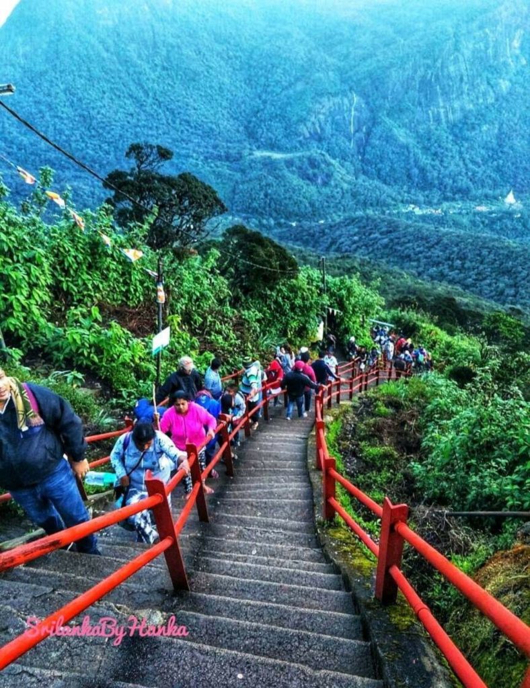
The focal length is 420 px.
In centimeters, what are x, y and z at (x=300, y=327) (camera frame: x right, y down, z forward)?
(150, -69, 1747)

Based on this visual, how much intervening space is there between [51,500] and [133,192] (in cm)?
1790

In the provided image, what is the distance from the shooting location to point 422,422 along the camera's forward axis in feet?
28.2

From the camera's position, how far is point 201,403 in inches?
233

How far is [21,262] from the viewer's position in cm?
761

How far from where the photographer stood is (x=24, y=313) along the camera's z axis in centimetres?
738

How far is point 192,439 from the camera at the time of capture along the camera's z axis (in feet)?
14.8

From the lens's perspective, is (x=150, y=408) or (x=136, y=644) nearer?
(x=136, y=644)

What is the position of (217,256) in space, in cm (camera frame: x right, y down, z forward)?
(-152, -281, 1344)

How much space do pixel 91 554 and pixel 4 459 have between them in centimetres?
91

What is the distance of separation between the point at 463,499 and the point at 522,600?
2400 millimetres

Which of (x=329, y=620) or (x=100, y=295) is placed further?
(x=100, y=295)

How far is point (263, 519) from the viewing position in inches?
173

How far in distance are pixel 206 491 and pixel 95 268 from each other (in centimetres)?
661

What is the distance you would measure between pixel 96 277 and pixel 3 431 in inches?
292

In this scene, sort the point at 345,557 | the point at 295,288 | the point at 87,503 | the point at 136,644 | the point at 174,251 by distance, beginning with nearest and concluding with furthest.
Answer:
1. the point at 136,644
2. the point at 345,557
3. the point at 87,503
4. the point at 174,251
5. the point at 295,288

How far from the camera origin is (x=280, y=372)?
32.7ft

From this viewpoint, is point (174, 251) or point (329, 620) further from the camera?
point (174, 251)

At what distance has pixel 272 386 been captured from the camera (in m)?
8.98

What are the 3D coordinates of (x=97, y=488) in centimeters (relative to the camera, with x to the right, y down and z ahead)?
(-196, 170, 493)

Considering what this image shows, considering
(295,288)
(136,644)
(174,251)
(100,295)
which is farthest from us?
(295,288)

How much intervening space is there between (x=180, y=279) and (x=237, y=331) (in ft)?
8.45

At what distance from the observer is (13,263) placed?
24.6ft
